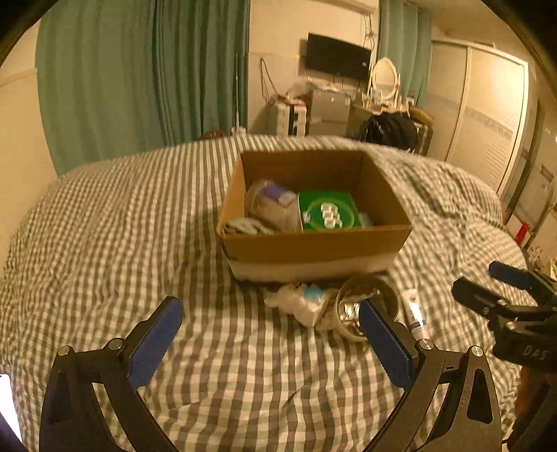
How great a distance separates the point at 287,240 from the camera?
210 millimetres

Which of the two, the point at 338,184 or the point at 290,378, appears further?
the point at 338,184

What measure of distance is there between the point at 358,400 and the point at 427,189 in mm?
502

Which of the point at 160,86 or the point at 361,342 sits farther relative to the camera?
the point at 160,86

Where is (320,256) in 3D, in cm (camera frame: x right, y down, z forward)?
(5.4, 2.0, 22.8)

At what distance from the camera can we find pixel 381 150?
62.2 centimetres

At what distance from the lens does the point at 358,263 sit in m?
0.243

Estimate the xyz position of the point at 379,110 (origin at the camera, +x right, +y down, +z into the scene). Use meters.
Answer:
(1.144, -1.331, 1.734)

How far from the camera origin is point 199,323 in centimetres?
23.0

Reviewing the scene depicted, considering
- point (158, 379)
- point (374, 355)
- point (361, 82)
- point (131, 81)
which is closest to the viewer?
point (158, 379)

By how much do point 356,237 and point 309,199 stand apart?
0.313 ft

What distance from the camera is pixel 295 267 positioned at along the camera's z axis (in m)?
0.242

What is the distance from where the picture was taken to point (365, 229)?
0.664 feet

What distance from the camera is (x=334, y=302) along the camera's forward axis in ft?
0.827

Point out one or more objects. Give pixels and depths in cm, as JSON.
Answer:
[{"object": "cardboard box", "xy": [313, 249], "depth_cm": 22.0}, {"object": "checked bedspread", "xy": [139, 216], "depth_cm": 37.8}]

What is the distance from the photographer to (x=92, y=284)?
0.255m

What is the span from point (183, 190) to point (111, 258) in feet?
0.704

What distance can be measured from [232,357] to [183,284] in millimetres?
125
